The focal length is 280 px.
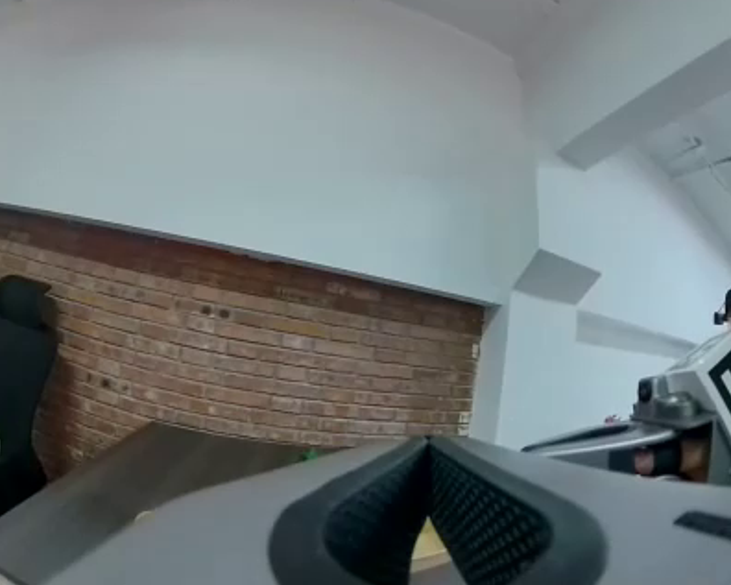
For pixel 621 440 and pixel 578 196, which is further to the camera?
pixel 578 196

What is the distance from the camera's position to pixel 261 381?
1012mm

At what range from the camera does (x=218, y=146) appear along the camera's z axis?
96.1 centimetres

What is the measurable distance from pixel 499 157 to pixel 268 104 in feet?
3.505

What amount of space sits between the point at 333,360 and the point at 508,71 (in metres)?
1.942

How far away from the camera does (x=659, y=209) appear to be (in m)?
1.438

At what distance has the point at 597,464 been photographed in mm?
114

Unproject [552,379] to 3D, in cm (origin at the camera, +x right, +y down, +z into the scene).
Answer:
(79.2, 37.9, 98.6)

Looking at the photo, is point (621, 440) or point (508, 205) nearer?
point (621, 440)

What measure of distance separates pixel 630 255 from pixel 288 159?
1977 mm

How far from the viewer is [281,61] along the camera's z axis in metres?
1.053

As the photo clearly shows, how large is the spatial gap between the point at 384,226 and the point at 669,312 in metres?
2.139

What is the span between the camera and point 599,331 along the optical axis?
4.262 ft

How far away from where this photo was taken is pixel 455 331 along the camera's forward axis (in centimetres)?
116.7

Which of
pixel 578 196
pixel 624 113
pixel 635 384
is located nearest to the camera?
pixel 624 113

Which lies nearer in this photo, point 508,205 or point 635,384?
point 508,205

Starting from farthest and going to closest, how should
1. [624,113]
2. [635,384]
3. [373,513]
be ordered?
1. [635,384]
2. [624,113]
3. [373,513]

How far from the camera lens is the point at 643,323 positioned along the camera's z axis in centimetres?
119.8

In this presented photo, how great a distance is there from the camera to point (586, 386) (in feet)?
4.033

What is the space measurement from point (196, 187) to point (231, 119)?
31.5 cm

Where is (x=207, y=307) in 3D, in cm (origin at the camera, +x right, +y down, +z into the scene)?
(-59.9, 5.3, 101.7)

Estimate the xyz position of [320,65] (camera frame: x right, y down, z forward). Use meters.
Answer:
(-0.244, -1.028, 1.084)

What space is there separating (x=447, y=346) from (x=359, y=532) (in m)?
1.156
